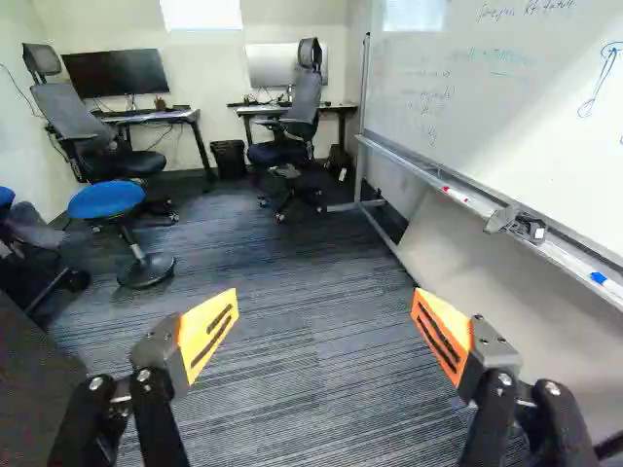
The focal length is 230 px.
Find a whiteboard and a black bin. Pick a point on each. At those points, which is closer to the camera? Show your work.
Whiteboard: pixel (502, 89), depth ≈ 69.1 cm
Black bin: pixel (228, 153), depth ≈ 264.7 cm
Depths: 69.1 < 264.7
Closer: whiteboard
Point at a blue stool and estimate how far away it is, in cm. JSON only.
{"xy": [107, 201], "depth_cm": 110.5}
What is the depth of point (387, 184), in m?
2.064
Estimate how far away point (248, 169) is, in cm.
302.0
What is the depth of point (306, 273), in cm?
148.0
